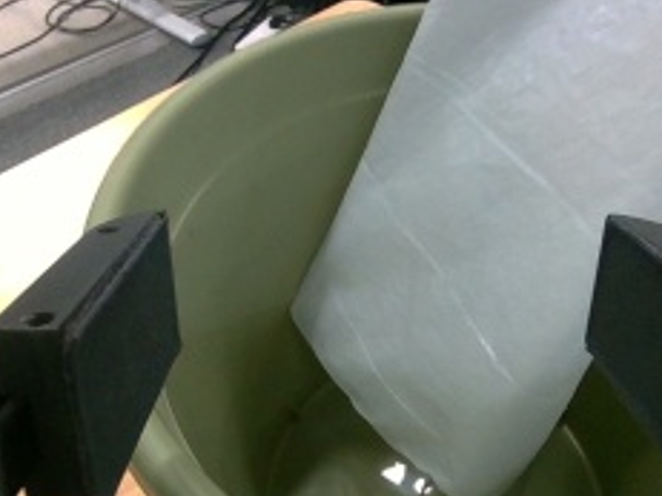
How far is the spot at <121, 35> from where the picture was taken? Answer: 1.89 meters, roughly.
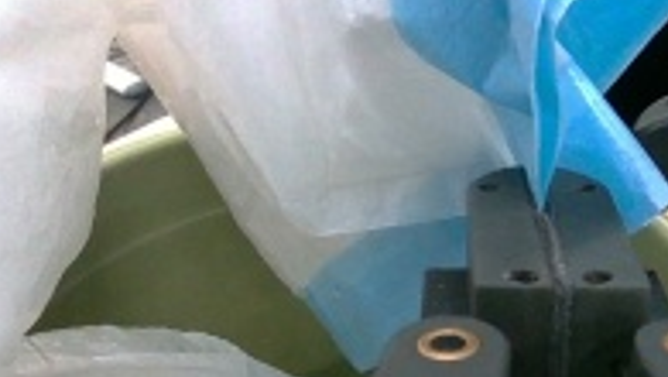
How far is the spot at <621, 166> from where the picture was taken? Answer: 0.11 meters, roughly.
